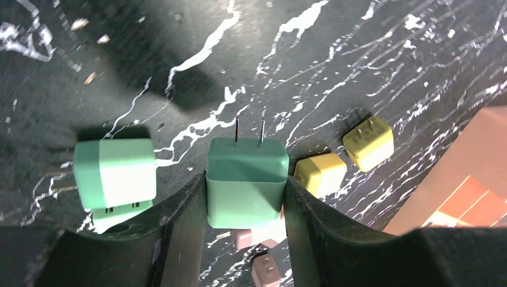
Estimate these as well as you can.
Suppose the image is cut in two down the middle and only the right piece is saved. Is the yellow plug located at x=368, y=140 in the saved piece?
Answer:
yes
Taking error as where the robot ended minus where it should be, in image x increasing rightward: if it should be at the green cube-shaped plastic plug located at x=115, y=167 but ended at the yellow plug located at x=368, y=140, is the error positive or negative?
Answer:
positive
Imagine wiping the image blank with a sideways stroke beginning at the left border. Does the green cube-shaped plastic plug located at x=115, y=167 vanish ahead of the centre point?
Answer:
yes
